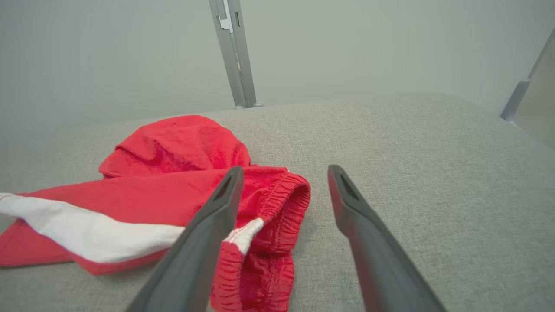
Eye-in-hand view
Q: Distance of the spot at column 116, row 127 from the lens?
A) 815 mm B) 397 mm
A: B
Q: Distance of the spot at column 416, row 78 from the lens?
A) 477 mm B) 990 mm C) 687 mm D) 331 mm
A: C
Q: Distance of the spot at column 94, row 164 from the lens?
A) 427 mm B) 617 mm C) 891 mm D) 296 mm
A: D
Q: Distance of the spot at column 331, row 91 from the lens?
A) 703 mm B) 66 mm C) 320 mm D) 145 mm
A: A
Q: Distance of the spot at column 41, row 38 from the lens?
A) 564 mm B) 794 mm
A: A
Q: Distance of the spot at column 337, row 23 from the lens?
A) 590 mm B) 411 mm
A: A
